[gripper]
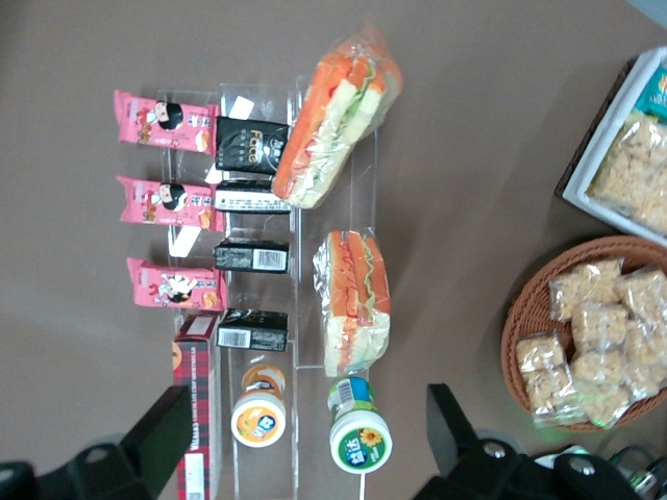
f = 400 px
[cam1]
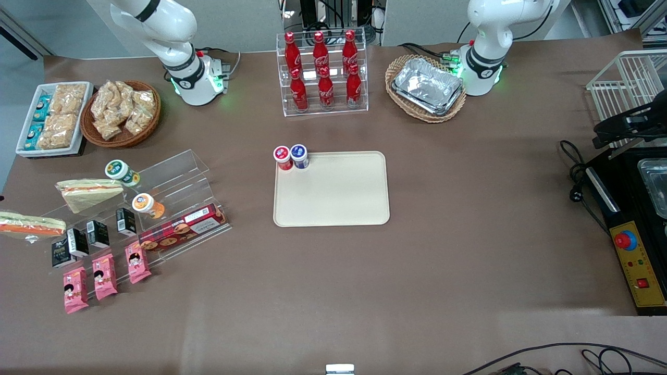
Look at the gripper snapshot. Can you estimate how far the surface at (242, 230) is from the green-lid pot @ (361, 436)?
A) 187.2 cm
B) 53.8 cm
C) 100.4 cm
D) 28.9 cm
D
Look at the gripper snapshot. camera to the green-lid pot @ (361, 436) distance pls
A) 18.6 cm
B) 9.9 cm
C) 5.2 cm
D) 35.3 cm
D
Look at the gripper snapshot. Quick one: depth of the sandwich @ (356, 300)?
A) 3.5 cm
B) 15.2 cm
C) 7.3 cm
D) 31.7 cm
D
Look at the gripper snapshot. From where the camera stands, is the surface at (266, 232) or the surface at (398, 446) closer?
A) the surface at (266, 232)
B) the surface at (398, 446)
A
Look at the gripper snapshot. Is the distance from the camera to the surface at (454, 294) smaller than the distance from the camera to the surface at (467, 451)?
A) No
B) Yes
A
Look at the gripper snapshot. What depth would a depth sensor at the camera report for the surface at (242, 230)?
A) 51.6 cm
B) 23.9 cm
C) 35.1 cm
A
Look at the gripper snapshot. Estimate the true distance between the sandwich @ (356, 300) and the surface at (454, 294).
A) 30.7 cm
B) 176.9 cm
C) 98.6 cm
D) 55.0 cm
A
